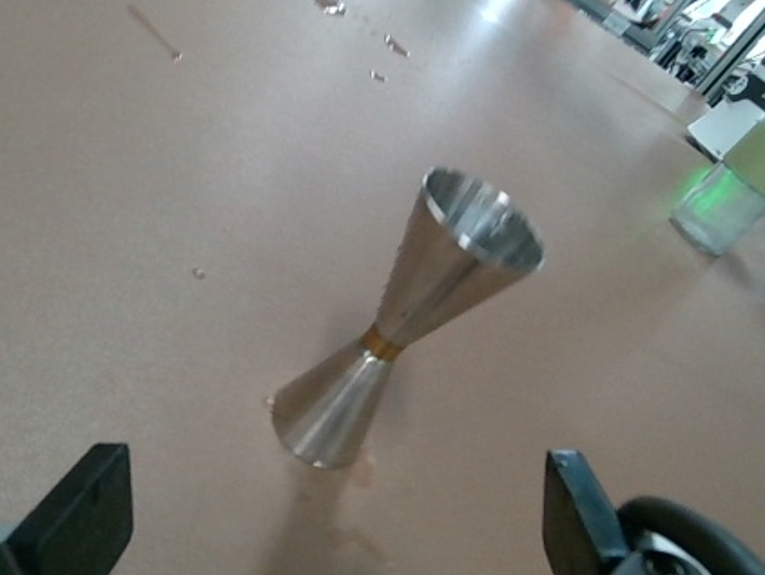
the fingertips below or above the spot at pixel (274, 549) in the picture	Above.
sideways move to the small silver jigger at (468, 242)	Right: 3.6 cm.
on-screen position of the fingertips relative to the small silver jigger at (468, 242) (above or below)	Below.
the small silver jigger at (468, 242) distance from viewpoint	21.4 cm.
